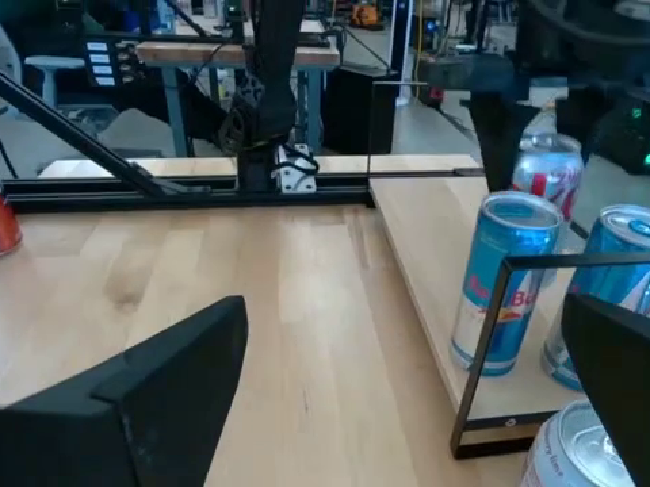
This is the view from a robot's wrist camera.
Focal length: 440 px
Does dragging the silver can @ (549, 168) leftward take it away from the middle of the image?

no

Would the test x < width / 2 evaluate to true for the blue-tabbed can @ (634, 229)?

no

